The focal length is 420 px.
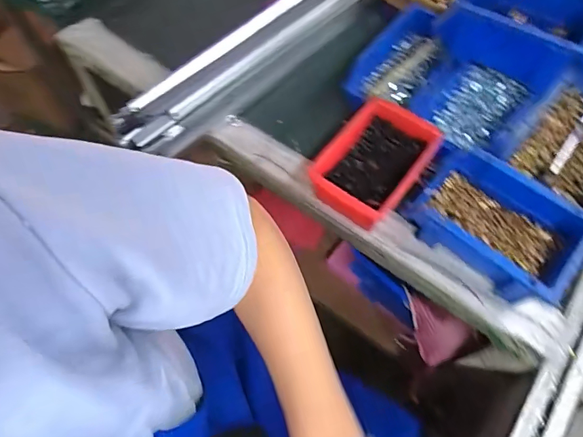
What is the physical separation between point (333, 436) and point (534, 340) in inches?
9.45

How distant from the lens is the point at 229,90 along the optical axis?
544 millimetres

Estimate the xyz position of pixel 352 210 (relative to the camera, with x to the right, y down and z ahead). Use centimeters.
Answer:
(6.9, -1.0, 46.6)

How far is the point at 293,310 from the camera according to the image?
1.187 feet

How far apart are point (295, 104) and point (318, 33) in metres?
0.11

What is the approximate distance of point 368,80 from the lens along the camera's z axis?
1.776 feet

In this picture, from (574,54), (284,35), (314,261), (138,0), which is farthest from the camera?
(314,261)

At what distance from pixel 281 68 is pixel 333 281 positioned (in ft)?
1.53

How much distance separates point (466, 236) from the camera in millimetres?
411

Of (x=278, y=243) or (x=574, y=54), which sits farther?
(x=574, y=54)

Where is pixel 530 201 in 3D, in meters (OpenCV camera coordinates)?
(0.254, -0.019, 0.432)

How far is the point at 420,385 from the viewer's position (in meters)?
0.78

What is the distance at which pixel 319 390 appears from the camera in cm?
33.5

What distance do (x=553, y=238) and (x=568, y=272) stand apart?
5.7 cm

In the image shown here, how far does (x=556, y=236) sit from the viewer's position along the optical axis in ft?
1.41

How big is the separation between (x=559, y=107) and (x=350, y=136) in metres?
0.26

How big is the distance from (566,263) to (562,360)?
0.387 feet

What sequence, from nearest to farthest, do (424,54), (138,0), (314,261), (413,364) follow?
(424,54), (138,0), (413,364), (314,261)

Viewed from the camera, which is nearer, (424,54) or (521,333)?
(521,333)

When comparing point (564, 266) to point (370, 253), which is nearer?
point (564, 266)

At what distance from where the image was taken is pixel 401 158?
0.51 m

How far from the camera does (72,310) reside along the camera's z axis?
17.3cm

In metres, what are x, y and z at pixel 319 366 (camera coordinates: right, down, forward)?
(0.023, 0.118, 0.343)
